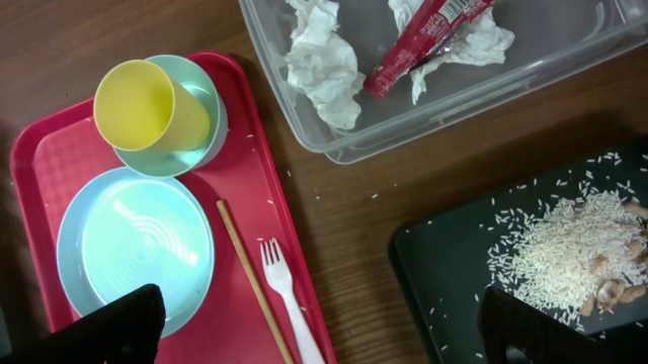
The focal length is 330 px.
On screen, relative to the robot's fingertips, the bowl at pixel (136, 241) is higher.
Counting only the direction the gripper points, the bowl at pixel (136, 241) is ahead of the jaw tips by 22.5 centimeters.
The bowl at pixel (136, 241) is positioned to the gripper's left.
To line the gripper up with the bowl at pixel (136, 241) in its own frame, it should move 20.4 centimeters left and 13.8 centimeters down.
